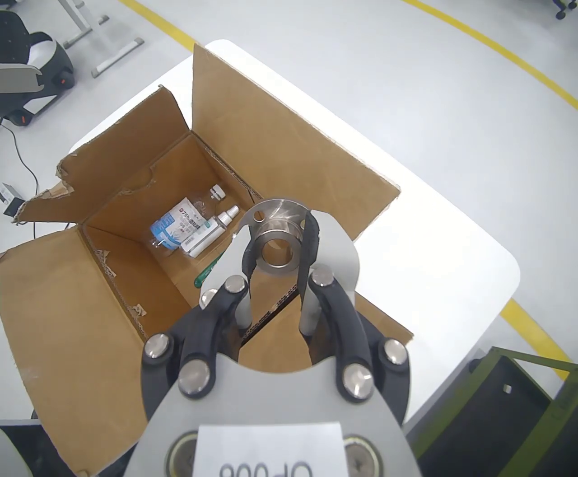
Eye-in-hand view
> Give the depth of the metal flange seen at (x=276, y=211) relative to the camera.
128 mm
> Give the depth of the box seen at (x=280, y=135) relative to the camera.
237 mm
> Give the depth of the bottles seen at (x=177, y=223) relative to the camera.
406 mm
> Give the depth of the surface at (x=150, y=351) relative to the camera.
66 mm
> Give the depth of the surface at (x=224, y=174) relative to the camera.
382 mm
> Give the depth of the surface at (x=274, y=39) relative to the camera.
1500 mm
